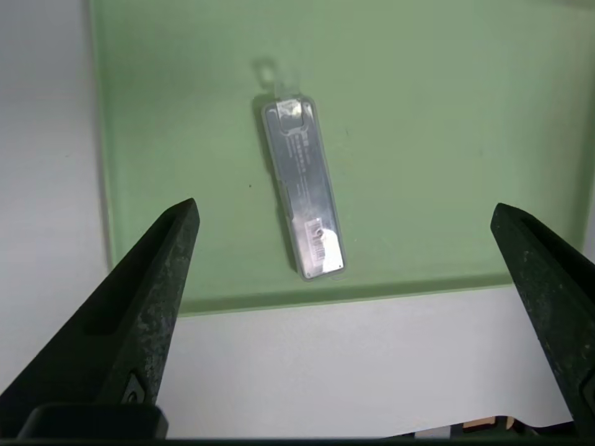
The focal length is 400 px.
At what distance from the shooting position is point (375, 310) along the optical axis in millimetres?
322

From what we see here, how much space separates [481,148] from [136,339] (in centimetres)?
30.5

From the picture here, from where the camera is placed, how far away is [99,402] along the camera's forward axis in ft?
0.211

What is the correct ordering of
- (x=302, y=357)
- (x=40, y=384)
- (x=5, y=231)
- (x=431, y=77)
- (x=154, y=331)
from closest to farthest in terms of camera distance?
(x=40, y=384) < (x=154, y=331) < (x=5, y=231) < (x=431, y=77) < (x=302, y=357)

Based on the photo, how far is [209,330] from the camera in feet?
0.961

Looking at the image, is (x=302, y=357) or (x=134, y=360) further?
(x=302, y=357)

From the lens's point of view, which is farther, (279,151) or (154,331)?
(279,151)

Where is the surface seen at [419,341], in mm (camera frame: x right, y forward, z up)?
(105, 338, -102)

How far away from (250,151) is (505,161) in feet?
0.683

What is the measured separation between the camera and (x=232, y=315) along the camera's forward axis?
29.5 cm

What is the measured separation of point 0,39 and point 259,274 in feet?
0.680

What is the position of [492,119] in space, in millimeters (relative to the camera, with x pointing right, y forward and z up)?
(155, 309, 82)

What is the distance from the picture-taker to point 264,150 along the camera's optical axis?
274mm

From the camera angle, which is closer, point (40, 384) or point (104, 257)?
point (40, 384)

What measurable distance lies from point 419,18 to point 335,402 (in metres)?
0.304

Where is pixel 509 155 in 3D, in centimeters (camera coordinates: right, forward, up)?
(17.4, 32.0, 5.5)

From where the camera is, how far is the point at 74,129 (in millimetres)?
246

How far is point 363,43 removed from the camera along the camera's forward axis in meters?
0.275

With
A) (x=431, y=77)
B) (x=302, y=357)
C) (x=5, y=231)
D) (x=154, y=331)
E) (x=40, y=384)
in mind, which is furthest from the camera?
(x=302, y=357)

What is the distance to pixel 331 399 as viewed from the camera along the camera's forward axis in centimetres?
33.0

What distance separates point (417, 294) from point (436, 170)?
101 millimetres

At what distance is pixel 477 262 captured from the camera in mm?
334

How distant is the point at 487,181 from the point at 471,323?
4.96 inches
